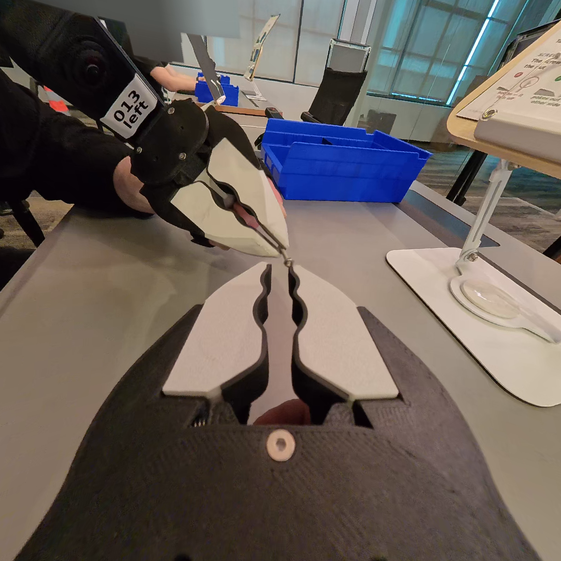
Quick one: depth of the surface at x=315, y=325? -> I'd say 8.6 cm.
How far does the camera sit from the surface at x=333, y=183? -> 44.8 cm, roughly.
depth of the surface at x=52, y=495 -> It's about 12.7 cm away.
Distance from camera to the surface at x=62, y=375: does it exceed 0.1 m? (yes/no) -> Yes
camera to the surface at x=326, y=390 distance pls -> About 6.7 cm.
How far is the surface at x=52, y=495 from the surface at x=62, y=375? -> About 7.4 cm, straight-line.
